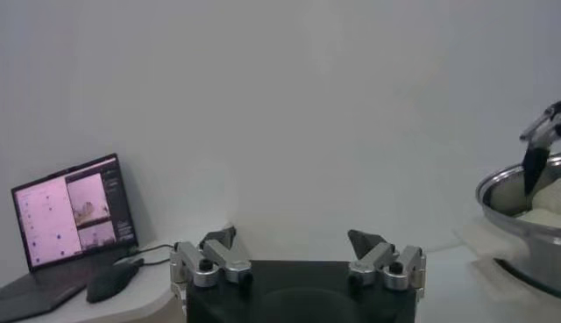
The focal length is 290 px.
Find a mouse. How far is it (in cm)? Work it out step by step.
Position in the image: (110, 282)
Edge pixels: (87, 295), (143, 263)
Size in the image = sqrt((143 - 87)^2 + (295 - 263)^2) = 64 px
Real size ≈ 11.5 cm
Depth = focal length * real size / size in the image = 290 * 11.5 / 64 = 52.1 cm
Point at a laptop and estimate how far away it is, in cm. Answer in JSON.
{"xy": [73, 212], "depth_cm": 77.5}
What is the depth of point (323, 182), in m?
0.70
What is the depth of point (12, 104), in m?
0.80
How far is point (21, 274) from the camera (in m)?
0.85
